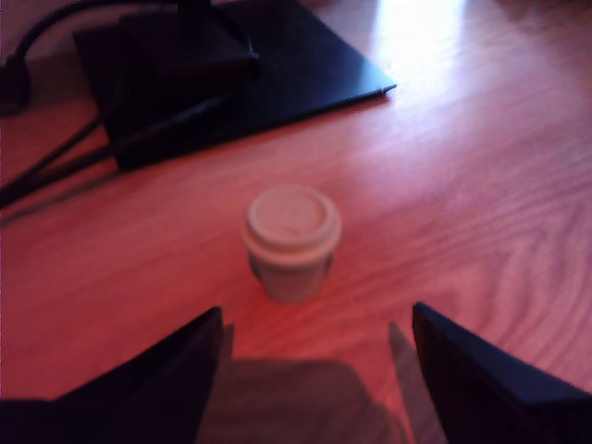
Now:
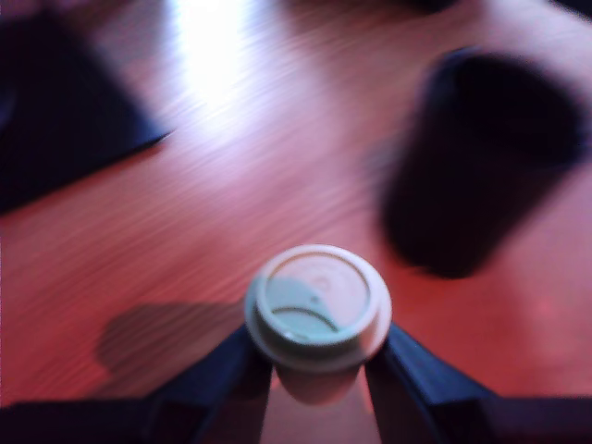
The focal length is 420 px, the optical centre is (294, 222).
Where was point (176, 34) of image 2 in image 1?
[388, 16]
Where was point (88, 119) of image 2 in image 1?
[315, 71]
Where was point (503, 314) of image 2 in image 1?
out of view
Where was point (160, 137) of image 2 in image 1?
[385, 89]
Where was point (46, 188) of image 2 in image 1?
[281, 119]
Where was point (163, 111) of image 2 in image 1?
[382, 72]
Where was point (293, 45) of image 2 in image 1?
[511, 27]
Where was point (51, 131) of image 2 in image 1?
[283, 77]
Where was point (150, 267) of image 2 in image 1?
[383, 198]
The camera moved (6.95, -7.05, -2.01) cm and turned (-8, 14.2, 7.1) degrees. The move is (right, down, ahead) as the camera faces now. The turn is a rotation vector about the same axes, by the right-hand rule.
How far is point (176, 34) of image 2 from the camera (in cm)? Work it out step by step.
Same point in image 1: (388, 16)
Lens distortion: small
With the camera's turn undone = (388, 16) rotated by (8, -14.2, -7.1) degrees = (254, -63)
Parallax in y = -63 - 34 = -97 px
Pixels from centre = -63 - 222 = -285 px
Depth = (focal length * move down - pixels from centre * move ahead) / parallax = (420 * (-7.05) - (-285) * (-2.01)) / (-97) = (-2961 - 572.85) / (-97) = -3533.85 / (-97) = 36.4 cm
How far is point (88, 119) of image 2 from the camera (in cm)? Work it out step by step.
Same point in image 1: (315, 71)
Lens distortion: small
With the camera's turn undone = (315, 71) rotated by (8, -14.2, -7.1) degrees = (183, 1)
Parallax in y = 1 - 119 = -118 px
Pixels from centre = 1 - 222 = -221 px
Depth = (focal length * move down - pixels from centre * move ahead) / parallax = (420 * (-7.05) - (-221) * (-2.01)) / (-118) = (-2961 - 444.21) / (-118) = -3405.21 / (-118) = 28.9 cm
